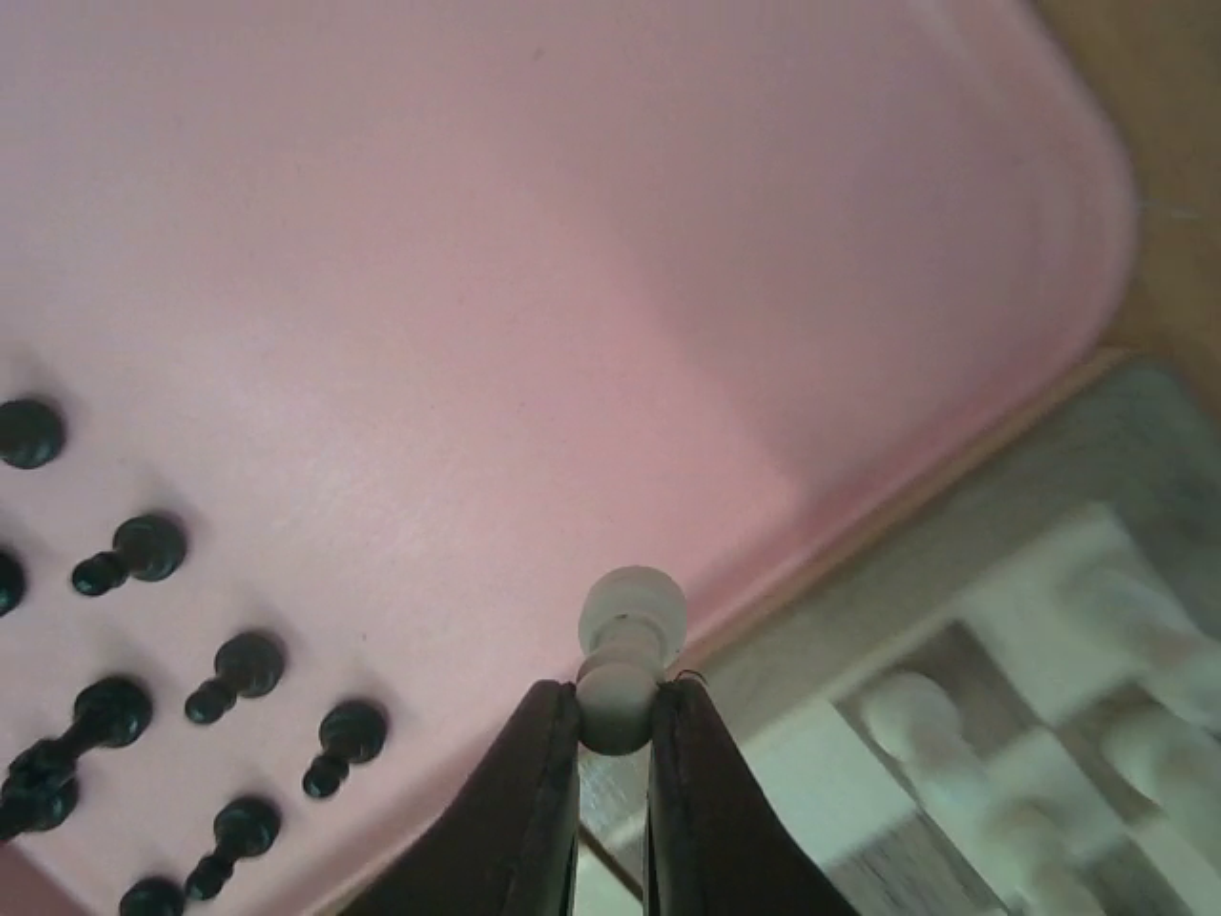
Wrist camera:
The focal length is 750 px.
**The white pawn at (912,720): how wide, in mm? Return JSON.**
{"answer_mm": 15}

